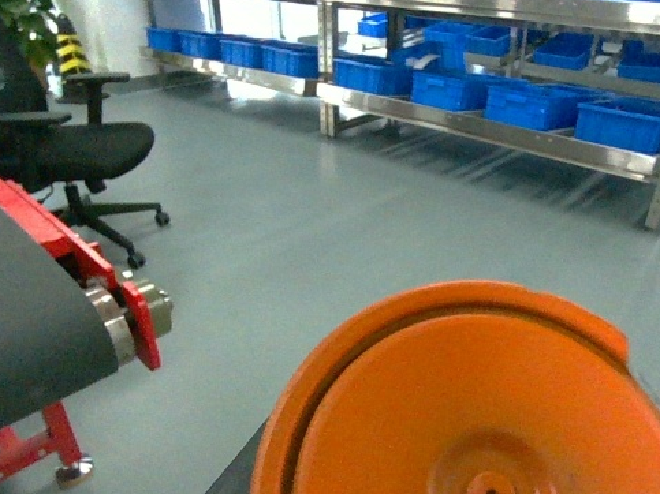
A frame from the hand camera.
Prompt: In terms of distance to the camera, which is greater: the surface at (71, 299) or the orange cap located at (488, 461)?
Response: The surface at (71, 299), by depth.

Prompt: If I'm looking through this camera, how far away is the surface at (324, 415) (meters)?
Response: Looks like 0.071 m.

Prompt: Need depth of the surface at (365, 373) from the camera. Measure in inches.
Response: The camera is 2.8 in from the surface at (365, 373).

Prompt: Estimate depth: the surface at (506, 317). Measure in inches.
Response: I'd estimate 2.7 in.

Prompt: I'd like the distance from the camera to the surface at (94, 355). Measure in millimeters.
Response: About 521 mm.

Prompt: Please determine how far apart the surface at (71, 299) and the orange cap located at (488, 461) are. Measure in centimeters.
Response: Straight line: 53.5 cm.

